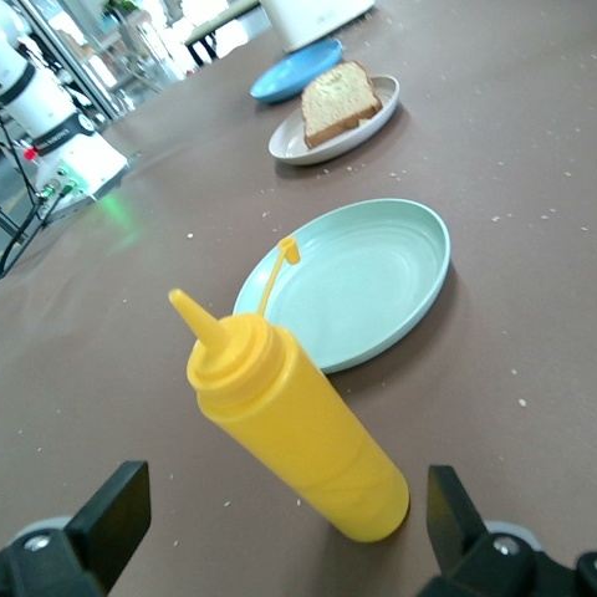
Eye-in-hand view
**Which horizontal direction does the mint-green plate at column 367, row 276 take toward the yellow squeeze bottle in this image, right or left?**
Left

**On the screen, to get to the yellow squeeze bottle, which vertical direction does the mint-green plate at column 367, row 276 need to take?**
Down

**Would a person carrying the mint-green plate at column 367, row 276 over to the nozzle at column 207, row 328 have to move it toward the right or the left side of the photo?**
Left

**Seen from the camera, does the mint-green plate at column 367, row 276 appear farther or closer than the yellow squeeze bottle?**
Farther

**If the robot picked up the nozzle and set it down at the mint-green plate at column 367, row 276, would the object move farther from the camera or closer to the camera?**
Farther

